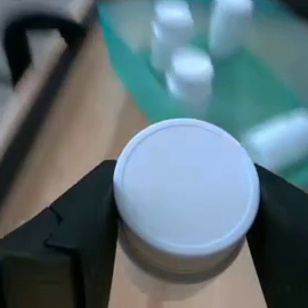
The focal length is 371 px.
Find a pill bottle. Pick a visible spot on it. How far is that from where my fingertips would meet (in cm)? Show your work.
Where the fingertips would meet: at (186, 182), depth: about 11.0 cm
Pill bottle: at (186, 194), depth: about 9.0 cm
Ahead = object depth - fingertip depth = 9.0 - 11.0 = -2.0 cm
Right of the fingertips: about -0.2 cm
Down from the fingertips: about -0.1 cm
Total distance = sqrt(ahead^2 + right^2 + down^2) = sqrt((-2.0)^2 + (-0.2)^2 + (-0.1)^2) = 2.0 cm
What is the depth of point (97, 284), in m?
0.078
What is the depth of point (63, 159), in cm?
34.4
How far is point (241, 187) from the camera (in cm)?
9.0
